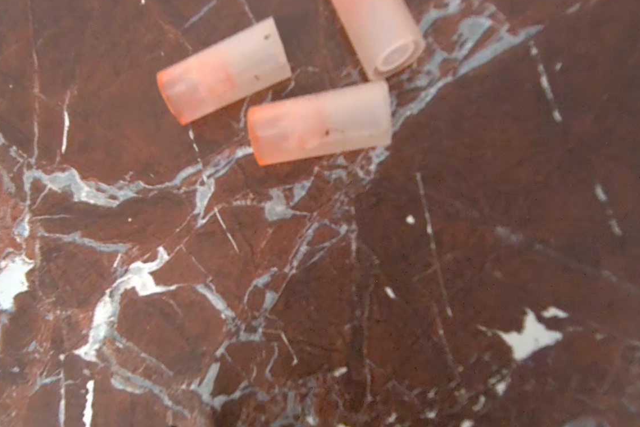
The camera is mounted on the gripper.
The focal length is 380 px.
Q1. distance from camera to the pale translucent pen cap at pixel column 243, row 64?
A1. 0.104 metres

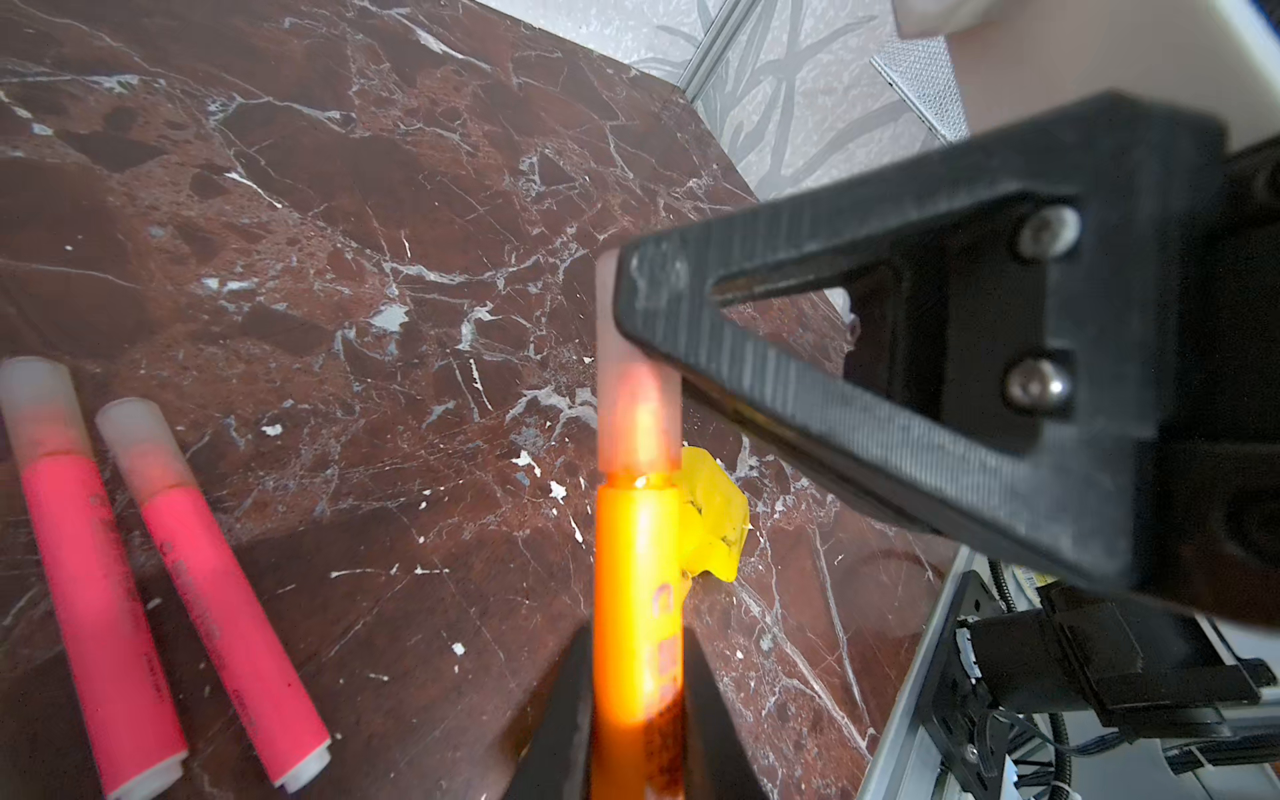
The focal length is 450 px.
Q2. distance from camera to the pale translucent pen cap at pixel column 135, row 431?
A2. 0.153 metres

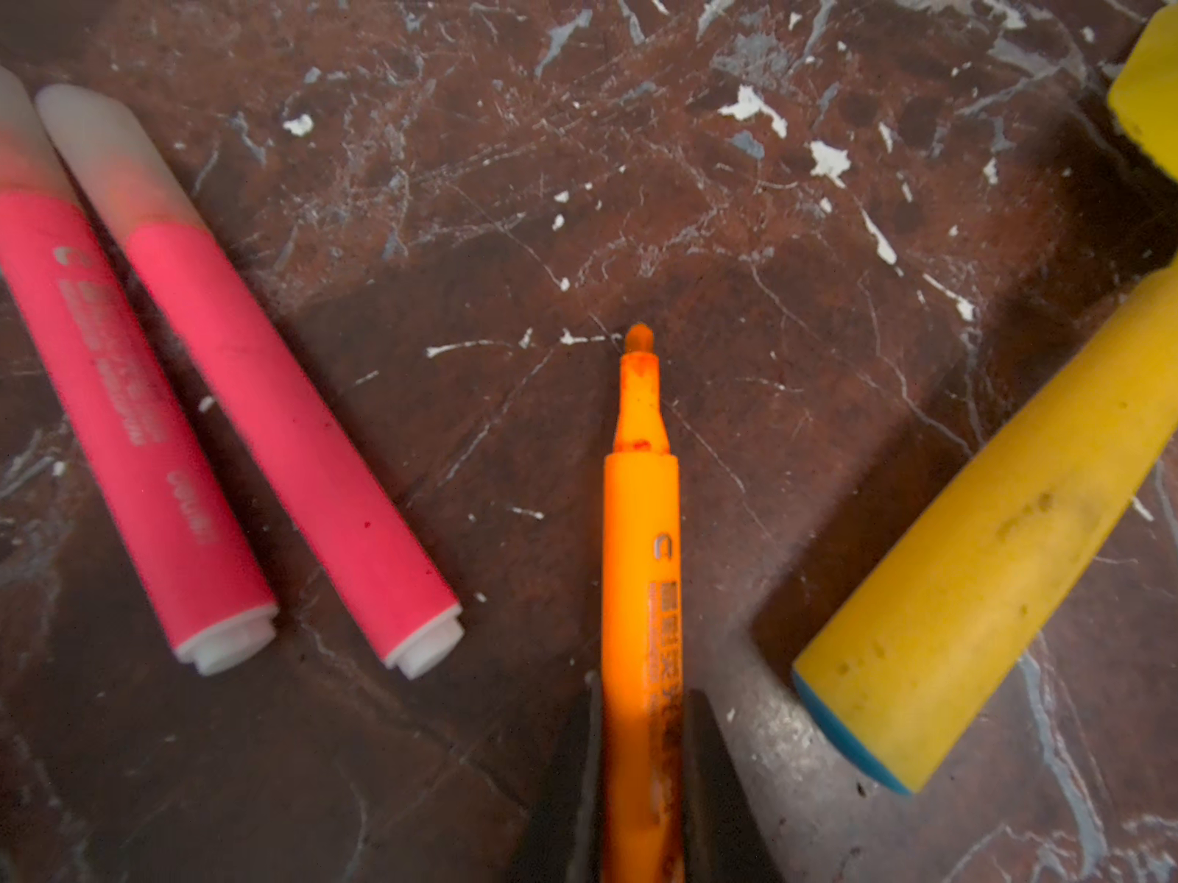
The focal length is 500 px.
Q3. distance from camera to the pale translucent pen cap at pixel column 124, row 176?
A3. 0.102 metres

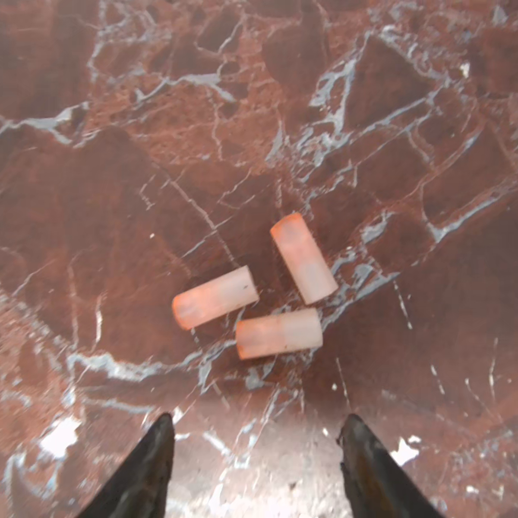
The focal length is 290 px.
Q4. distance from camera to the pale pinkish pen cap at pixel column 298, row 249?
A4. 0.126 metres

